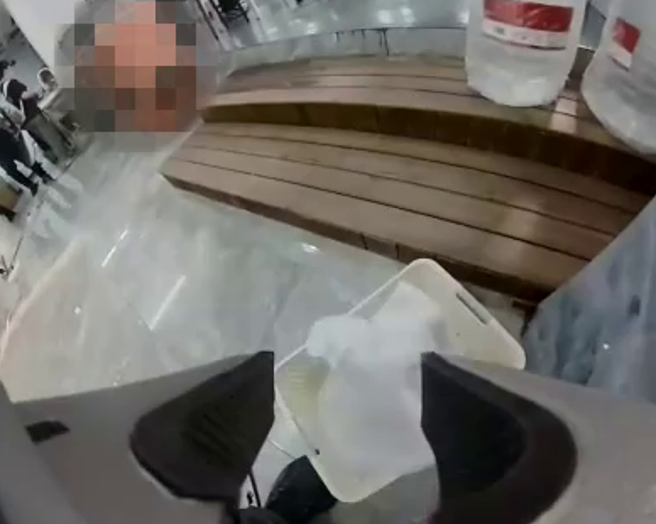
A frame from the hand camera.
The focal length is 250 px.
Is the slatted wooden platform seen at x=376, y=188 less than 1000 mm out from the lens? yes
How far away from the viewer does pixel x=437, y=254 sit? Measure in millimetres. 502 mm
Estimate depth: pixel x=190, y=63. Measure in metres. 1.275 m
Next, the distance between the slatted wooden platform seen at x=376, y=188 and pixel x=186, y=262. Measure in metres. 0.694 m
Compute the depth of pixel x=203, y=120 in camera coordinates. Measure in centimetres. 110.7 cm
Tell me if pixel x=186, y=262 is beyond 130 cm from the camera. no
